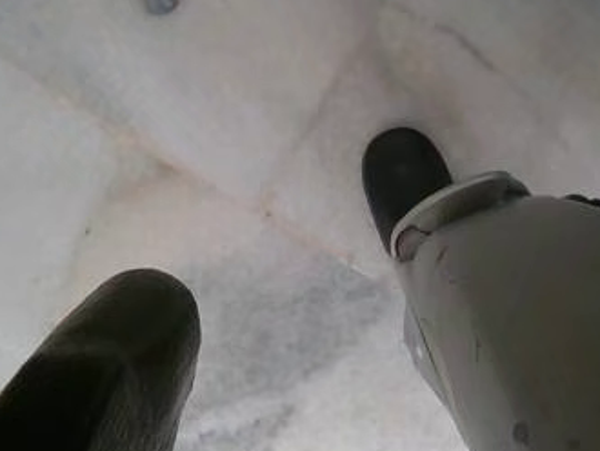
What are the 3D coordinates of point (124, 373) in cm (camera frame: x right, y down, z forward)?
(-1.7, 1.5, 7.5)

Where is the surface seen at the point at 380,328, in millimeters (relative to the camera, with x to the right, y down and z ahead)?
(66, 84, 599)

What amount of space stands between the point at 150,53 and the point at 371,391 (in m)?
0.320

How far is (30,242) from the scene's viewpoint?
617 mm

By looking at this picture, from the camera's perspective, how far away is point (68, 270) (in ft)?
2.024

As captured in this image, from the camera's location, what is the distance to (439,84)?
57.5 centimetres

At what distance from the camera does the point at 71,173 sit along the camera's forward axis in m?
0.608

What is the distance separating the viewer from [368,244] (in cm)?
59.2

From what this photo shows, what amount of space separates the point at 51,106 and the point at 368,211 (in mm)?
258

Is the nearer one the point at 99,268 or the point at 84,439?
the point at 84,439

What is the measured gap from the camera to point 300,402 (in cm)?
61.2

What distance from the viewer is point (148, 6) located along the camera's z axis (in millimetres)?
590

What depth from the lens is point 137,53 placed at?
59.4 centimetres

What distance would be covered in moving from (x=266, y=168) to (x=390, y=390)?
8.13 inches

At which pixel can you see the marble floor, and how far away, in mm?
(250, 75), 588 mm

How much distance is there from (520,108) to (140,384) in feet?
1.764

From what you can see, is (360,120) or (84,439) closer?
(84,439)

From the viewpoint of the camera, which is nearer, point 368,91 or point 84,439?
point 84,439
